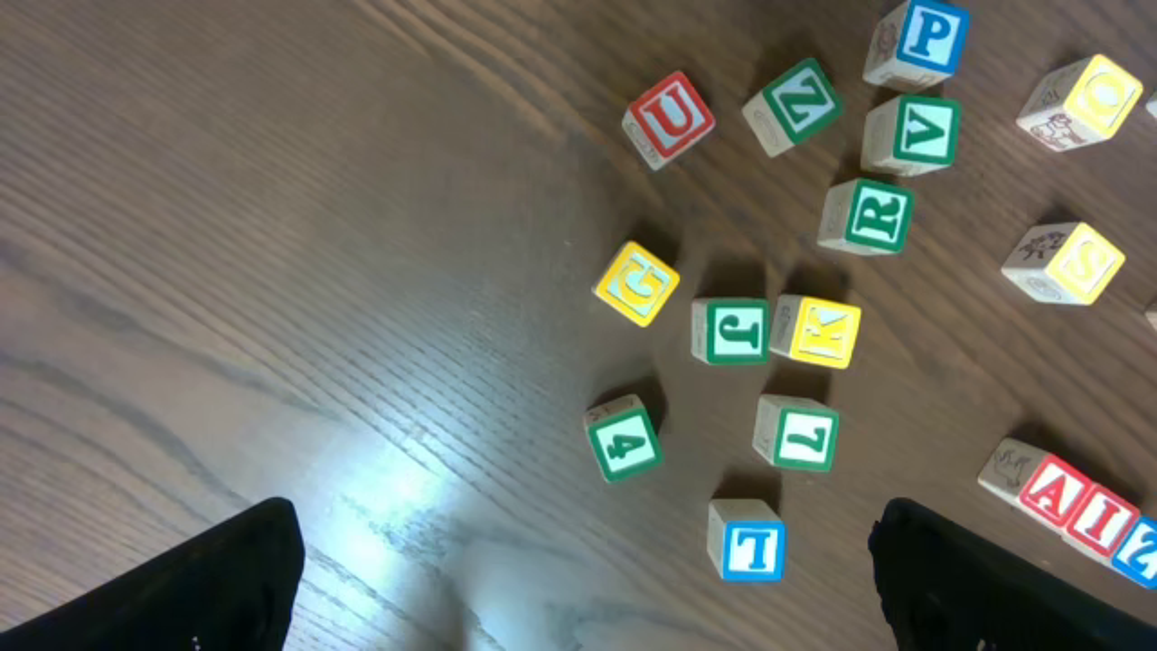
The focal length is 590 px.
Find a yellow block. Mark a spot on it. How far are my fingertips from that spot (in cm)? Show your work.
Where the fingertips would meet: pixel (577, 535), depth ≈ 9.5 cm
Yellow block: pixel (637, 286), depth ≈ 27.2 cm
Forward = object depth − fingertip depth = 27.2 − 9.5 = 17.7 cm
Right of the fingertips ≈ 2.6 cm
Down from the fingertips ≈ -5.2 cm
Straight-line distance = √(forward² + right² + down²) = √(17.7² + 2.6² + (-5.2)²) = 18.6 cm
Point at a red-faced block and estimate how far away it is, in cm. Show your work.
Position in the image: (1058, 487)
Edge pixels: (1038, 518), (1071, 468)
Span in pixels = √((1071 − 1038)² + (518 − 468)²) = 60 px
Physical span ≈ 2.9 cm
Distance = focal length × physical span / span in pixels = 590 × 2.9 / 60 = 28.5 cm
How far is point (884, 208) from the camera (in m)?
0.27
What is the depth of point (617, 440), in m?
0.28
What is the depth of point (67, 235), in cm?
28.7
